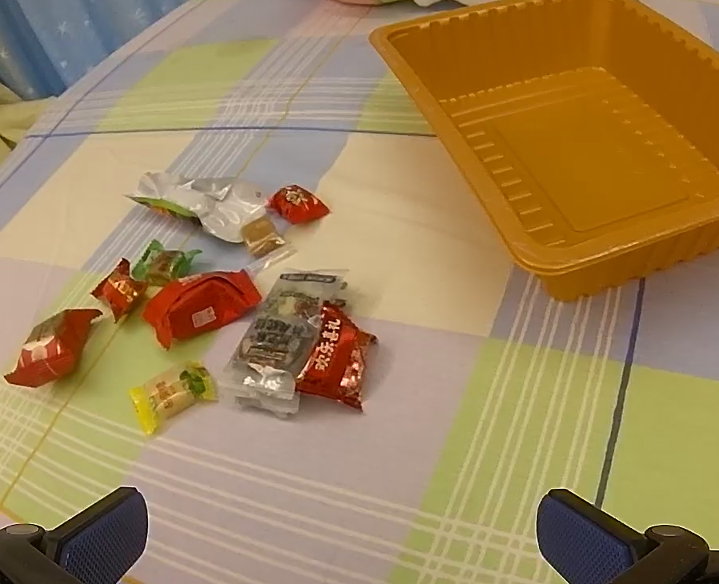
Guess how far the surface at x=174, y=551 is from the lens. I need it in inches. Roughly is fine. About 10 in
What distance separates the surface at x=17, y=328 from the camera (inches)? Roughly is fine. About 15 in
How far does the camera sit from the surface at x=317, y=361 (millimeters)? About 284 mm
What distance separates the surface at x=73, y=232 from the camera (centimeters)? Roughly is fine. About 45 cm
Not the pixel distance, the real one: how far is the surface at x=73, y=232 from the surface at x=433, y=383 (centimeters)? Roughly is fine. About 33 cm
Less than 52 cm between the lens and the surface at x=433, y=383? Yes
